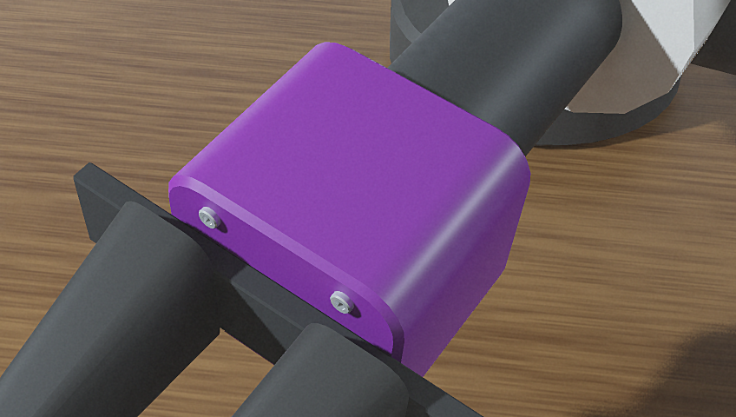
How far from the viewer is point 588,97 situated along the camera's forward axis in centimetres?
31.0

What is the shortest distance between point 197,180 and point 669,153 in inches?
11.26

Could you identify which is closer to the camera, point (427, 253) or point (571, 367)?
point (427, 253)

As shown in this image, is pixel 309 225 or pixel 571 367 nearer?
pixel 309 225

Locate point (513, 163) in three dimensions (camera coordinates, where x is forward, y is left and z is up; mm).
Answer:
(222, -31, 10)

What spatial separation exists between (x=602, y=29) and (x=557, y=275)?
138 mm

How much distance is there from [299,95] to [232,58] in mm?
273

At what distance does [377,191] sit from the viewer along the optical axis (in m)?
0.21

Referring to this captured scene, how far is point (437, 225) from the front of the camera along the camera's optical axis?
0.681ft

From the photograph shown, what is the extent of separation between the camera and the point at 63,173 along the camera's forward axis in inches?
16.83

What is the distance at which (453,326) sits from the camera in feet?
0.78

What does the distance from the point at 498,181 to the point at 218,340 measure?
0.570 ft

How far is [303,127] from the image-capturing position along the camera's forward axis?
8.68 inches

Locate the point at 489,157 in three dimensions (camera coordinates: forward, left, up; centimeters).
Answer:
(21.9, -2.6, 1.1)

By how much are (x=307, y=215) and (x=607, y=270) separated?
0.21 m

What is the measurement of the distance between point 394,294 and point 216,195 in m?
0.04

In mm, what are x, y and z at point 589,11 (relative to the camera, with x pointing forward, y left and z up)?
(267, -58, 51)

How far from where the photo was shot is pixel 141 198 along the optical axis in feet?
0.74

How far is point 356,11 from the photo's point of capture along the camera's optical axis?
0.52 metres

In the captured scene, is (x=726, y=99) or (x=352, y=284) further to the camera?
(x=726, y=99)

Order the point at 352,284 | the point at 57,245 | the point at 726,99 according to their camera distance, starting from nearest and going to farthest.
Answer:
the point at 352,284 < the point at 57,245 < the point at 726,99

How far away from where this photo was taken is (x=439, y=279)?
207mm

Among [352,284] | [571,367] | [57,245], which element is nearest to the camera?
[352,284]
